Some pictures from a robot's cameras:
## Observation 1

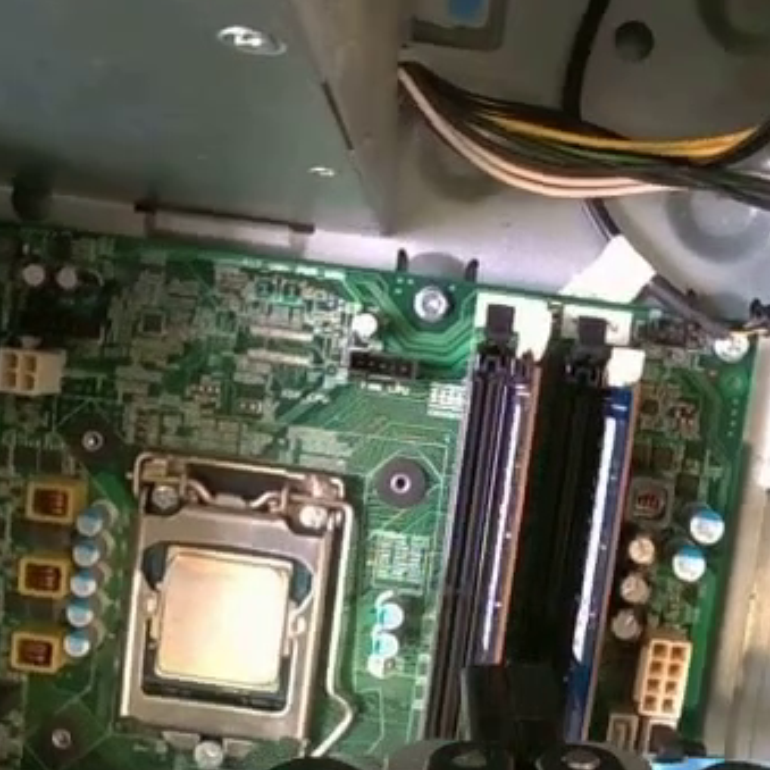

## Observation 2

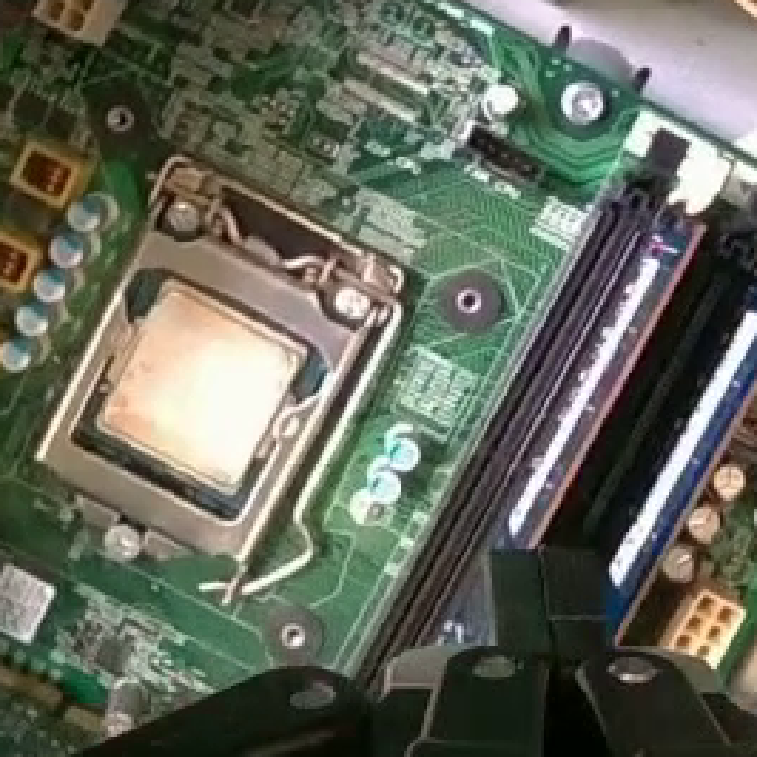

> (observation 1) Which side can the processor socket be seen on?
left
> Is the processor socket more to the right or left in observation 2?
left
